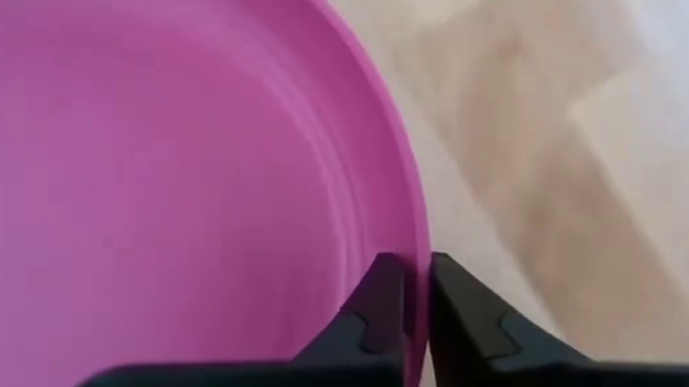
| range to the spot at pixel [275, 69] | 13.5 centimeters |
| Euclidean the magenta plate near [144, 169]–the spot at pixel [661, 2] | 19.6 centimeters |
| dist the spot at pixel [198, 262] to the spot at pixel [71, 161] | 4.7 centimeters |
| the spot at pixel [198, 262] z distance from camera | 12.8 centimeters |
| point-to-point distance the spot at pixel [275, 69]–the spot at pixel [594, 85] | 11.2 centimeters |
| depth at the magenta plate near [144, 169] | 13.2 centimeters |
| depth of the spot at pixel [71, 161] | 13.1 centimeters |
| est. distance the spot at pixel [100, 59] to the spot at pixel [295, 15] | 6.0 centimeters |
